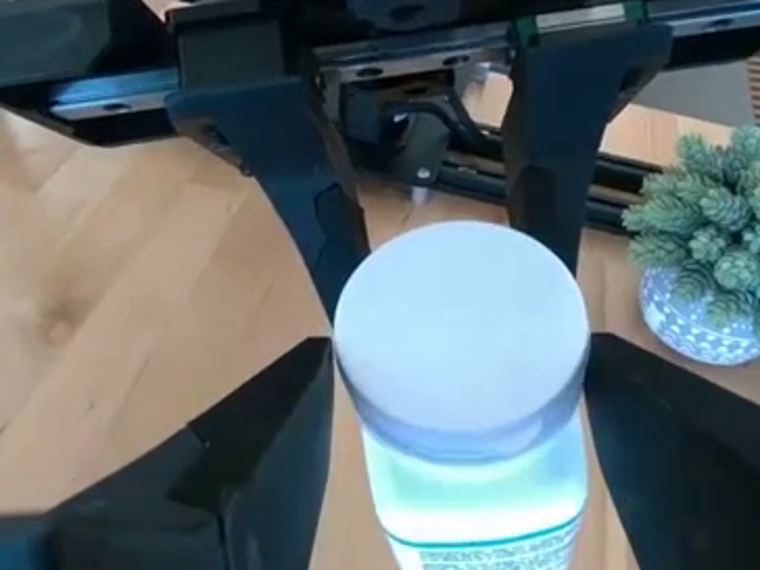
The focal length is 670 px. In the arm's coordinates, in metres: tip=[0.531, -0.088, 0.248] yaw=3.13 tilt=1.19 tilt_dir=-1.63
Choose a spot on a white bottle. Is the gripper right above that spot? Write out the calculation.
White bottle: at (462, 326)
Going straight down, the gripper lands at: (471, 373)
Error right in the picture ≈ -0.004 m
Error up in the picture ≈ 0.000 m
Picture right, in the arm's axes = (cos(yaw), sin(yaw)) = (cos(3.13), sin(3.13)) = (-1.000, 0.012)
Picture up, in the arm's axes = (-sin(yaw), cos(yaw)) = (-0.012, -1.000)
Move = error right · picture right + error up · picture up = -0.004 · (-1.000, 0.012) + 0.000 · (-0.012, -1.000) = (0.004, 0.000) m
New position = tip + move = (0.531, -0.088) + (0.004, 0.000) = (0.535, -0.088) m
Distance to move = √(0.004² + 0.000²) = 0.004 m
Lined up (within 0.02 m)? 0.004 < 0.02, so yes
